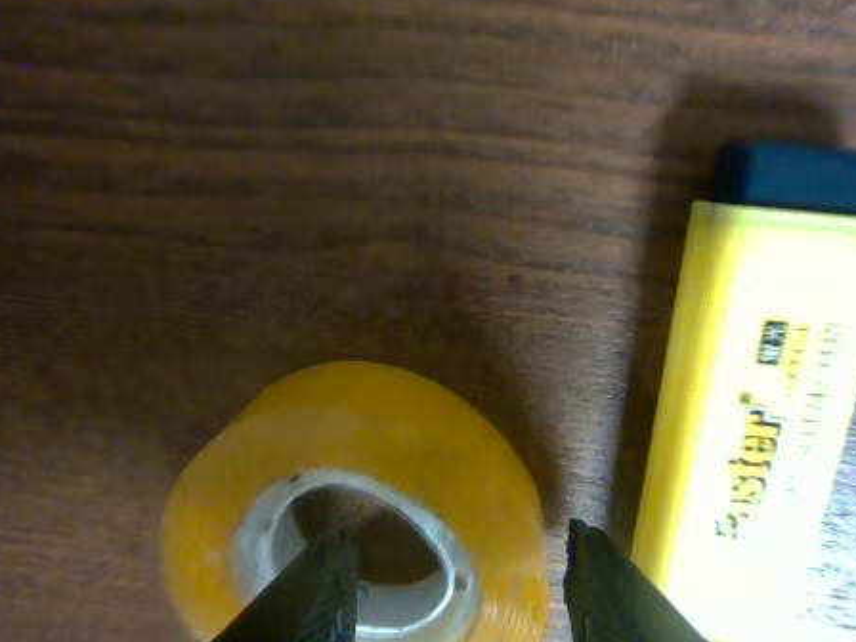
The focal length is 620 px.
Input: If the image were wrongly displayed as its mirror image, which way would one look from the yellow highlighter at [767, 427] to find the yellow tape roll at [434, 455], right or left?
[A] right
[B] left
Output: A
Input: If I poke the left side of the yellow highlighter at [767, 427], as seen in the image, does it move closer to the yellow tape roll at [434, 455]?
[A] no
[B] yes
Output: A
